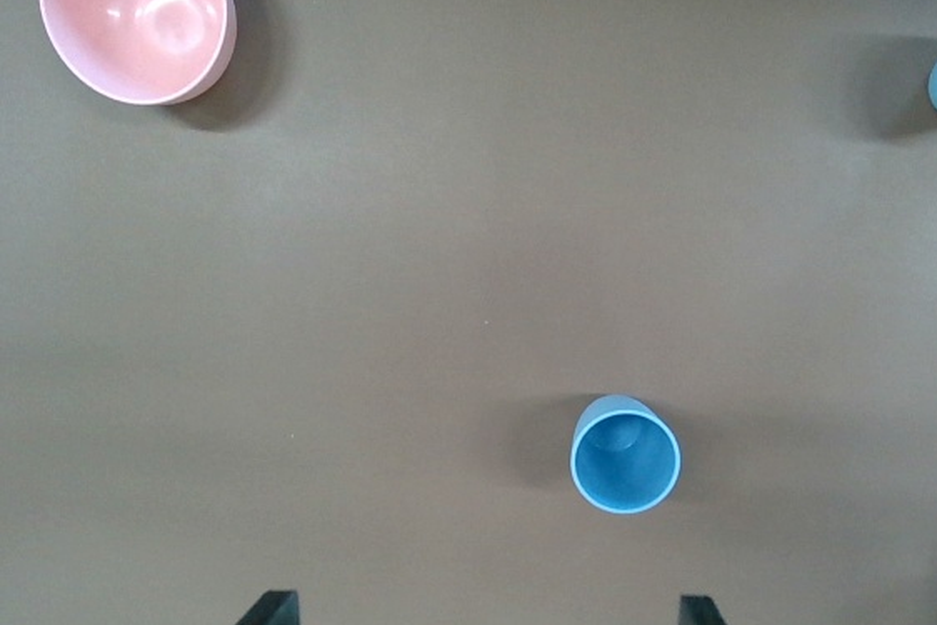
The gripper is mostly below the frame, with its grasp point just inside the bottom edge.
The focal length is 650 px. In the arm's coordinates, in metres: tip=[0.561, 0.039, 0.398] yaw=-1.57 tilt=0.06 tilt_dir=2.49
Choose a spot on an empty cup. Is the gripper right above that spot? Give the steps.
Empty cup: pixel (626, 452)
Spot straight below the gripper: (536, 369)
Gap right in the picture: about 0.076 m
Gap up in the picture: about -0.072 m
Picture right, in the arm's axes = (cos(yaw), sin(yaw)) = (cos(-1.57), sin(-1.57)) = (0.001, -1.000)
Picture up, in the arm's axes = (-sin(yaw), cos(yaw)) = (1.000, 0.001)
Move = gap right * picture right + gap up * picture up = 0.076 * (0.001, -1.000) + (-0.072) * (1.000, 0.001) = (-0.072, -0.076) m
Target = tip + move = (0.561, 0.039) + (-0.072, -0.076) = (0.489, -0.037) m
Distance to move = sqrt((-0.072)^2 + (-0.076)^2) = 0.105 m
Lined up (within 0.02 m)? 0.105 >= 0.02, so no
